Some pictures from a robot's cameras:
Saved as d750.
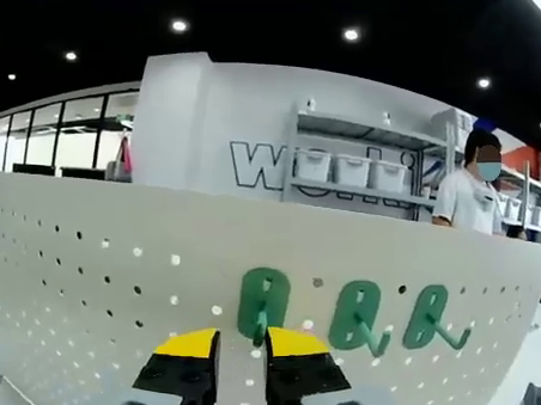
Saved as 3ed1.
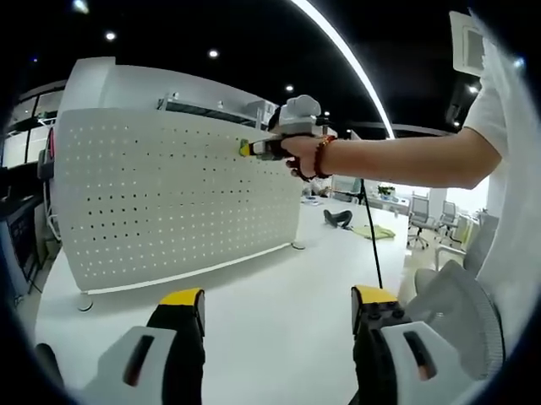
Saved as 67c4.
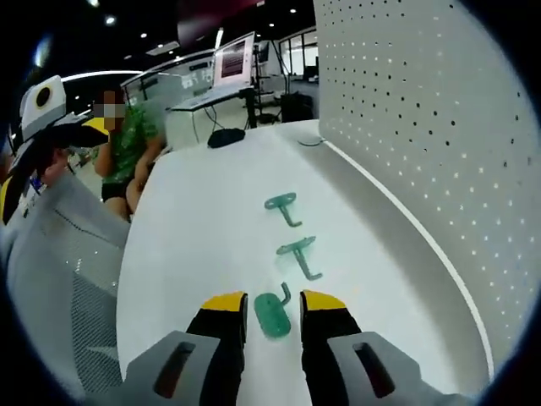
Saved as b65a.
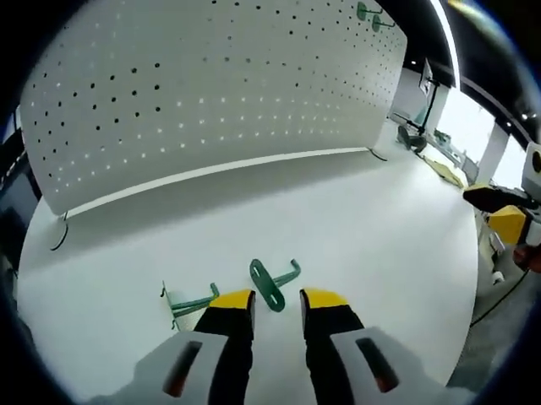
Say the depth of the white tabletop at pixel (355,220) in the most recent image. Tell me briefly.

0.21 m from the camera.

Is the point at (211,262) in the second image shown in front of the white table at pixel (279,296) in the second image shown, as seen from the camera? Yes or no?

No

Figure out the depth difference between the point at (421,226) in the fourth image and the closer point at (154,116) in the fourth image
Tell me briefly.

That's about 0.08 m.

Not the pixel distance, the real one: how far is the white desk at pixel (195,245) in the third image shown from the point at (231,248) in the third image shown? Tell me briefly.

Best guess: 0.05 m.

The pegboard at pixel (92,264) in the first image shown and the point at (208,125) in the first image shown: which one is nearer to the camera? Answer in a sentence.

I'd say the pegboard at pixel (92,264) in the first image shown.

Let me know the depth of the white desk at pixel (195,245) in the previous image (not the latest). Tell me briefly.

The depth is 0.21 m.

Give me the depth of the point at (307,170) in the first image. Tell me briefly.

2.06 m.

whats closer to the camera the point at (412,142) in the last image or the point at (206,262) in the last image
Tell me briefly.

The point at (206,262) in the last image is nearer.

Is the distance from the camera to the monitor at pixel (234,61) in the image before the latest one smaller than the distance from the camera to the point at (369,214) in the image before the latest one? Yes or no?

No

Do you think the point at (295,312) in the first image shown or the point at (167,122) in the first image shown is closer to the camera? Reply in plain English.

The point at (295,312) in the first image shown, it seems.

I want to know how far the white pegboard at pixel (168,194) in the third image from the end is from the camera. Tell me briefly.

I'd estimate 0.32 m.

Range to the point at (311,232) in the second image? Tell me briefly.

Depth: 0.81 m.

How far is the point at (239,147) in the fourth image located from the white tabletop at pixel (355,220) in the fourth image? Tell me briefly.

Around 0.18 m, point to point.

